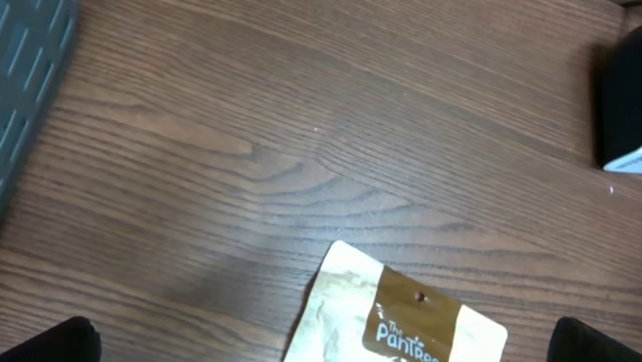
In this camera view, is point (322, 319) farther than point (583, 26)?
No

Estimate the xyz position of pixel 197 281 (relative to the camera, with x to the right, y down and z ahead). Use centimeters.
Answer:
(-8.6, 7.0, 29.1)

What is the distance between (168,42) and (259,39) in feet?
0.219

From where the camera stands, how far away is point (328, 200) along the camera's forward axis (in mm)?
321

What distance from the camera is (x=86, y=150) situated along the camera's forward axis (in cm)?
28.8

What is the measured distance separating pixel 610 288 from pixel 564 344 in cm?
35.1

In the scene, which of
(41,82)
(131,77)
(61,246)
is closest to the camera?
(41,82)

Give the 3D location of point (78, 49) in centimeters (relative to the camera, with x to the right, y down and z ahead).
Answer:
(-17.2, -9.3, 29.8)

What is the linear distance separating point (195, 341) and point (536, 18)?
398 mm

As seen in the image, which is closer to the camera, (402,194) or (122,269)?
(122,269)

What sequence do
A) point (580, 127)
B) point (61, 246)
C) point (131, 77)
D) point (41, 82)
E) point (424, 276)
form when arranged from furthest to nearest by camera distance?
1. point (580, 127)
2. point (424, 276)
3. point (131, 77)
4. point (61, 246)
5. point (41, 82)

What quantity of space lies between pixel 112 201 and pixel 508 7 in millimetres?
369

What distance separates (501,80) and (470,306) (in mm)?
195

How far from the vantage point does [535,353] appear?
0.338 metres

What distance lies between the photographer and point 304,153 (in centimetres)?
32.3

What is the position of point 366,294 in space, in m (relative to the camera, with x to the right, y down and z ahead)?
(0.032, 0.081, 0.300)

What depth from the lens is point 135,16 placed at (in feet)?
1.021

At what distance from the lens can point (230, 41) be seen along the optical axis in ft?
1.064

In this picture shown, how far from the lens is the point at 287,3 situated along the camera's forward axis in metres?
0.340

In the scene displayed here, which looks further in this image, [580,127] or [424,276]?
[580,127]

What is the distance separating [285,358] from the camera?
0.293 meters

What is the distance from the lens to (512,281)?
344mm

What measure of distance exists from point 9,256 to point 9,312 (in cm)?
3.5
